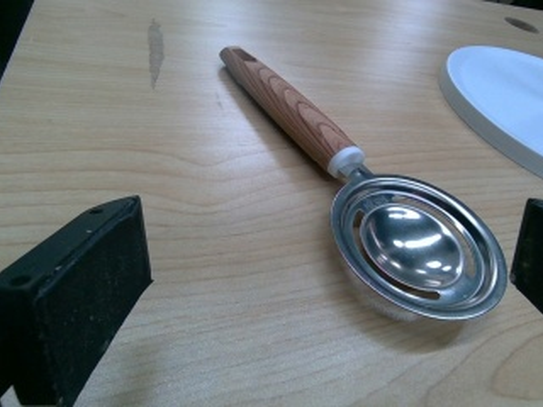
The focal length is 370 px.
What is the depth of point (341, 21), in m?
0.34
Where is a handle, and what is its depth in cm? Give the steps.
Location: (313, 131)
Edges: (277, 122), (303, 96)
Size in the image = √((303 − 277)² + (122 − 96)²) = 37 px
Physical size ≈ 1.9 cm
Distance = focal length × physical size ÷ size in the image = 370 × 1.9 ÷ 37 = 19.0 cm
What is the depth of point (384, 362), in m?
0.12
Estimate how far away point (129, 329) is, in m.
0.11
